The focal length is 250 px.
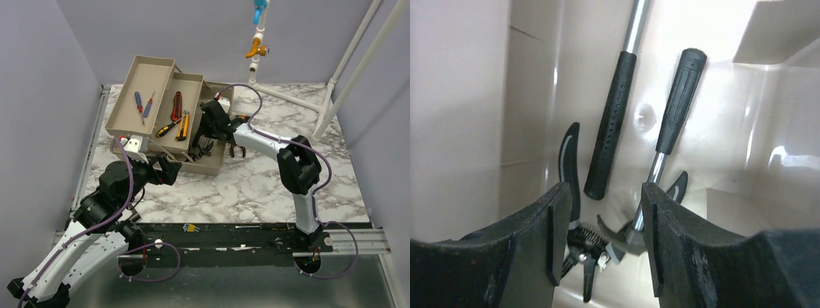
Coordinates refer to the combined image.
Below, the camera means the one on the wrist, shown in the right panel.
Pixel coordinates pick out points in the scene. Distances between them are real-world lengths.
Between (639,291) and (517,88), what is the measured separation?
210 millimetres

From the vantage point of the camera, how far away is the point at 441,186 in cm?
9.4

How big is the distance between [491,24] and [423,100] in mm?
42

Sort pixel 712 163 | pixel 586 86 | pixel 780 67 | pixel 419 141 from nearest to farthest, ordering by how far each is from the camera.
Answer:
pixel 419 141, pixel 780 67, pixel 712 163, pixel 586 86

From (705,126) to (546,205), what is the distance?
0.141 meters

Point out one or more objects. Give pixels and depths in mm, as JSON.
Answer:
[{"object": "hammer", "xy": [679, 96], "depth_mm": 187}]

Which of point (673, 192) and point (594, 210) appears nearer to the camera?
point (673, 192)

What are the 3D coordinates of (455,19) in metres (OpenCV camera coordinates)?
(-0.057, -0.048, 0.088)

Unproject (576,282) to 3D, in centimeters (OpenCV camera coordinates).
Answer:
(-4.1, 12.8, 25.4)

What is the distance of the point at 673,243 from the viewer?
0.071m

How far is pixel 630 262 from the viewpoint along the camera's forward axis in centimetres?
23.2

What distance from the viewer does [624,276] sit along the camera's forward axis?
0.236 meters

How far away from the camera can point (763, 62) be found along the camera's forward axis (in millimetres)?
172

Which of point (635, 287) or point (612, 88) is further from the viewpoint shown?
point (635, 287)

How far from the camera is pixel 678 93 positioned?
0.187 meters

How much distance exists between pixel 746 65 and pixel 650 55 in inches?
2.85

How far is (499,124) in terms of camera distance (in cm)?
11.6

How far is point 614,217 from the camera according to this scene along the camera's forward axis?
233 millimetres
